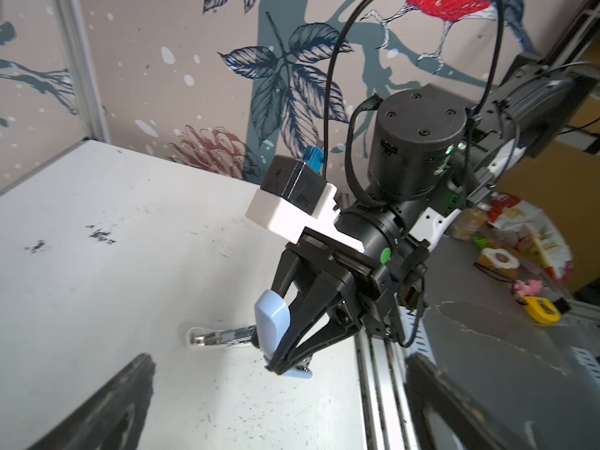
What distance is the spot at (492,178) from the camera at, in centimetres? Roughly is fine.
Approximately 26 cm.

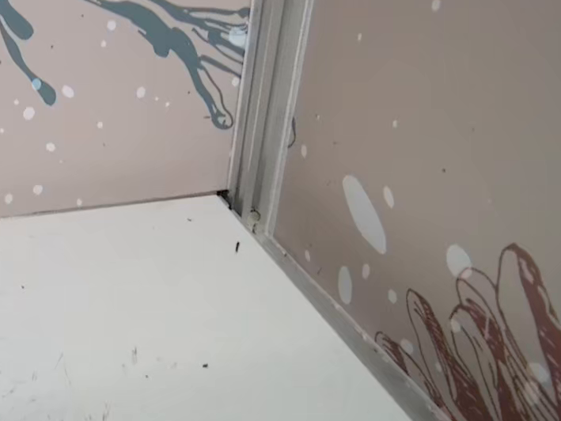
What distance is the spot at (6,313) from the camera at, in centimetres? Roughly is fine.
Approximately 33 cm.

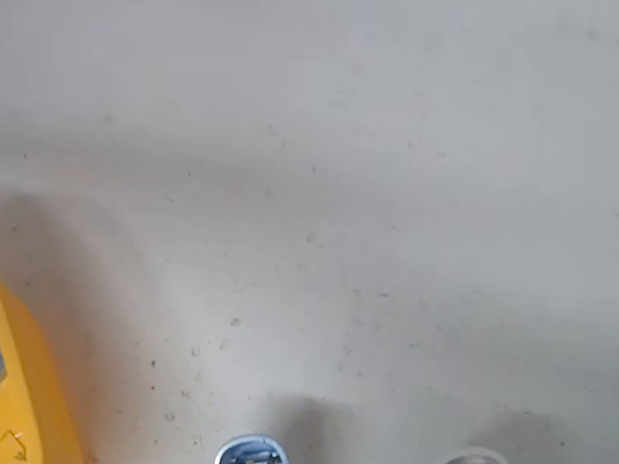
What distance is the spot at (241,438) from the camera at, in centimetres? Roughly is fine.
Approximately 21 cm.

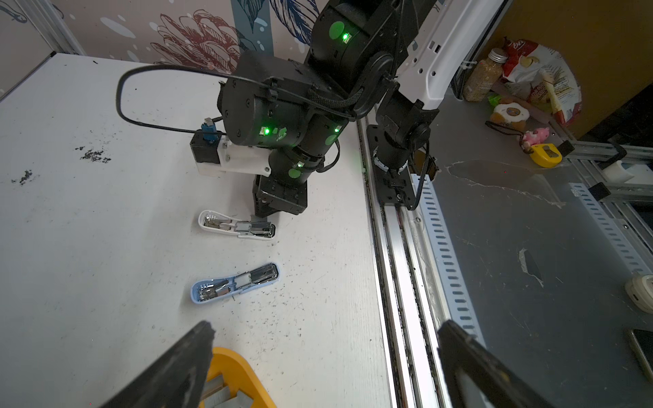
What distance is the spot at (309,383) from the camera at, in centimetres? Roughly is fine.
Approximately 28 cm.

